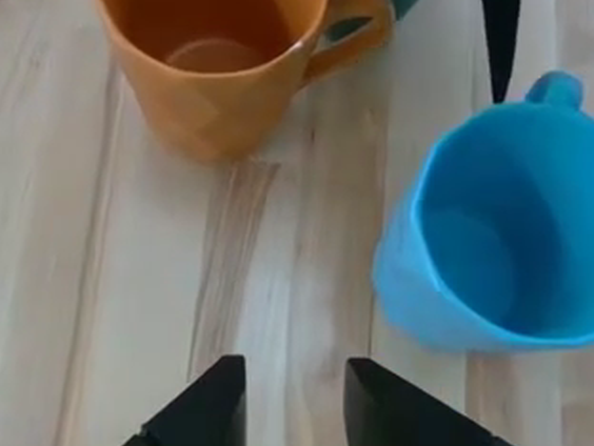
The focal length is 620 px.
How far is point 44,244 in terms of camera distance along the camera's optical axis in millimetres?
289

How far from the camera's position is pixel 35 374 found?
0.270 metres

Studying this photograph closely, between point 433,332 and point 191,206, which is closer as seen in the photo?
point 433,332

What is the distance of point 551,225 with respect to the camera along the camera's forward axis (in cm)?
26.7

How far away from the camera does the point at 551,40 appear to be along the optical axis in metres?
0.357

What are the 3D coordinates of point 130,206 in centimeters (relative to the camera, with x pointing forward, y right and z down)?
(30.0, -8.3, -0.8)

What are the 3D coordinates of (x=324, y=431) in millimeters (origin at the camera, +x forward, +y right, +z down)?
(280, 12, 96)

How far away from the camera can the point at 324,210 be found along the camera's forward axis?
31.2cm

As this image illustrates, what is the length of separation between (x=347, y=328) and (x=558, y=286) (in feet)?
0.305

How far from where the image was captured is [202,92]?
0.228 m

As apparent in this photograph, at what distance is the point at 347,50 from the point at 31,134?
160 millimetres

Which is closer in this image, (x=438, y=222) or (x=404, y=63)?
(x=438, y=222)

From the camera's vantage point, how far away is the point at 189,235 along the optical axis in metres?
0.299

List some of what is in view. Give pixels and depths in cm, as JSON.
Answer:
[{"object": "orange mug", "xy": [204, 21], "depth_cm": 31.0}]

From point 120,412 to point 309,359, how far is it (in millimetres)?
91

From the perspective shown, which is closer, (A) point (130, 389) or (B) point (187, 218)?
(A) point (130, 389)

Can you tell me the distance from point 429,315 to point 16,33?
25.4 centimetres

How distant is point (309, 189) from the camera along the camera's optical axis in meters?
0.314
